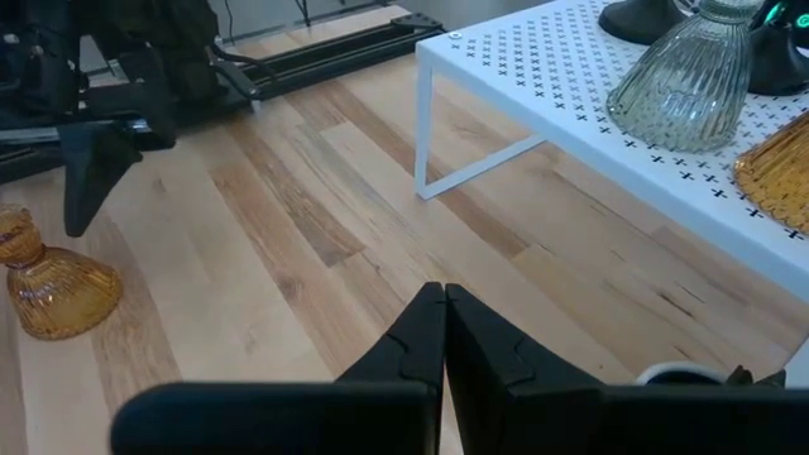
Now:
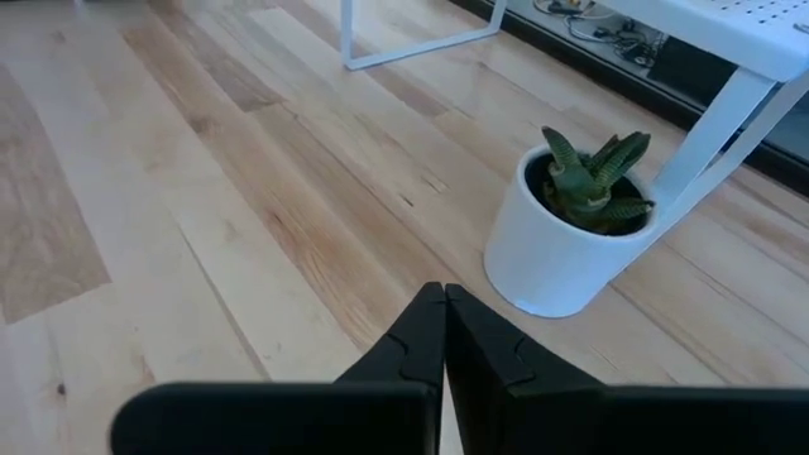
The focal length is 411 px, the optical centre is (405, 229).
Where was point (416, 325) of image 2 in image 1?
on the gripper
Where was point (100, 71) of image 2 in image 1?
[196, 226]
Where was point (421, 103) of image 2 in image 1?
[499, 237]
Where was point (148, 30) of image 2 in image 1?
[233, 168]
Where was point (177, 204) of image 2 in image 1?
hidden
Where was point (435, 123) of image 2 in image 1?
[516, 264]
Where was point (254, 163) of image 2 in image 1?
[343, 335]
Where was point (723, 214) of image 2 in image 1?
out of view
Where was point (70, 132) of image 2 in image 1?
[176, 306]
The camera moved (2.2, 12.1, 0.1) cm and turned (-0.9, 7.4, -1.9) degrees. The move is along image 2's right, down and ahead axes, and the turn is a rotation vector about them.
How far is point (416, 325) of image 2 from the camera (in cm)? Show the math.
In image 1: it moves with the camera, so can't triangulate
Depth by eye: about 7.8 cm
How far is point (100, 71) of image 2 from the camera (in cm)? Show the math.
In image 1: (196, 226)
Lens distortion: small
With the camera's turn undone = (196, 226) rotated by (0.9, -7.4, 1.9) degrees = (124, 211)
Parallax in y = 211 - 71 = 140 px
Pixels from centre = 211 - 229 = -18 px
Depth = (focal length * move down - pixels from centre * move ahead) / parallax = (411 * 12.1 - (-18) * 0.1) / 140 = (4973.1 - (-1.8)) / 140 = 4974.9 / 140 = 35.5 cm
